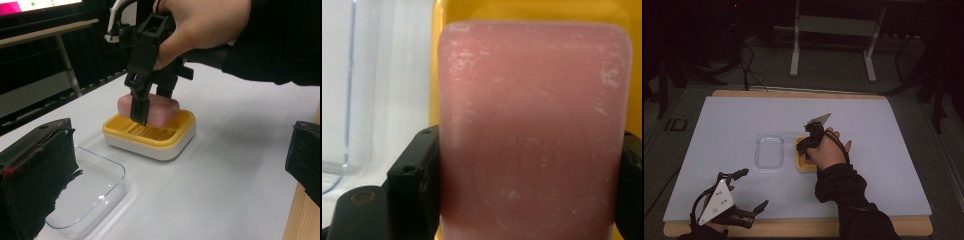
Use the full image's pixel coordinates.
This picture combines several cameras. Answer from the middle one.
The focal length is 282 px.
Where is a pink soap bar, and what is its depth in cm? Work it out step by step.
Position in the image: (534, 147)
Opposite edges: (439, 149), (620, 152)
Size in the image = √((620 - 439)² + (152 - 149)²) = 181 px
Actual size ≈ 4.5 cm
Distance from the camera = focal length · actual size / size in the image = 282 · 4.5 / 181 = 7.0 cm
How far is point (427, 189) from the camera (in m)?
0.069
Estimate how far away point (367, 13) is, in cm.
16.0
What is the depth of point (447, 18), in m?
0.119
